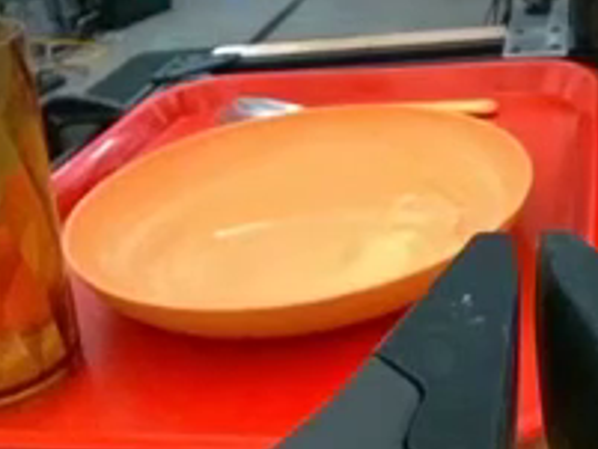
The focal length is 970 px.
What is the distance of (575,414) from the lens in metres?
0.086

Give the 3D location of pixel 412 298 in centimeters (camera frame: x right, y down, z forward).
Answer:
(5.2, 3.3, 43.5)

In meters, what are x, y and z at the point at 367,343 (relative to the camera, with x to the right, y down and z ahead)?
(0.033, 0.054, 0.449)

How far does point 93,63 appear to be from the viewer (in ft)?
14.918

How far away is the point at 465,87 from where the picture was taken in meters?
0.729

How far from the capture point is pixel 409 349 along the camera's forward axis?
3.04 inches

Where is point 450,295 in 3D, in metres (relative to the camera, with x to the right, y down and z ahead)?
(0.014, 0.006, 0.088)

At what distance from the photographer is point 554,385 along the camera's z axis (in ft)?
0.306

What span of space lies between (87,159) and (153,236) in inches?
5.89

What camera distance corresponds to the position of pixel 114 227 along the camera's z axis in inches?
21.59

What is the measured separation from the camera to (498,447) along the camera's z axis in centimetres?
6.5

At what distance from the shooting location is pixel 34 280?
447mm

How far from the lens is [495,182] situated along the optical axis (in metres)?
0.527
